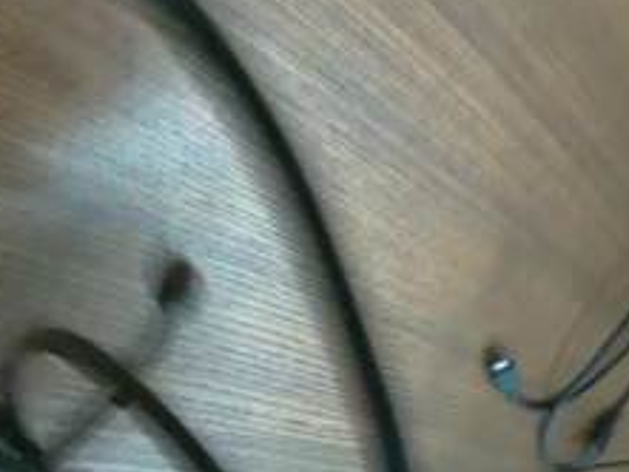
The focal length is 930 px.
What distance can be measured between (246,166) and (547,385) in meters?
0.277

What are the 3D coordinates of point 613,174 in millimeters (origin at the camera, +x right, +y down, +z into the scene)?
(144, -30, 434)

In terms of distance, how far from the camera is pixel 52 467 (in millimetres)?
261

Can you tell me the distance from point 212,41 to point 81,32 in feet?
0.121

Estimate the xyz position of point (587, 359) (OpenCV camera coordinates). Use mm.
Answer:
(155, 70, 507)

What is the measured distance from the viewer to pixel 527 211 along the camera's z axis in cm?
39.1

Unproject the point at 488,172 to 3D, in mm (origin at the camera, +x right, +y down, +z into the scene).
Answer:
(68, -25, 356)

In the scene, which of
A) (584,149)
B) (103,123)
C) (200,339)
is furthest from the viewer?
(584,149)

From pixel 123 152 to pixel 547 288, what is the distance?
258 millimetres

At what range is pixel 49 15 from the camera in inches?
8.19

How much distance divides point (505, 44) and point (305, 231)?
0.104 metres

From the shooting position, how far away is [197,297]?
0.274 metres

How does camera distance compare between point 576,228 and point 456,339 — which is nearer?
point 456,339

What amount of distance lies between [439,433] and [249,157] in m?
0.202

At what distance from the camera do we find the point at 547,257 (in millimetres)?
420

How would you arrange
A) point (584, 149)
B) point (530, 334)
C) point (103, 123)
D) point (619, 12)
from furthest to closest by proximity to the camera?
point (530, 334)
point (584, 149)
point (619, 12)
point (103, 123)

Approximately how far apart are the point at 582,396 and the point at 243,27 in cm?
35.9

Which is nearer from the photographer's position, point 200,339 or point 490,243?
point 200,339

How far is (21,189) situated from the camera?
221mm

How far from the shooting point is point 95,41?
0.218 m

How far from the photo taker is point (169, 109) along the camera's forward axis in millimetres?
240

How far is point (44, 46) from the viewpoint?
0.210m

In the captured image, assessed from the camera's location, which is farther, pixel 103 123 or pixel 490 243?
pixel 490 243
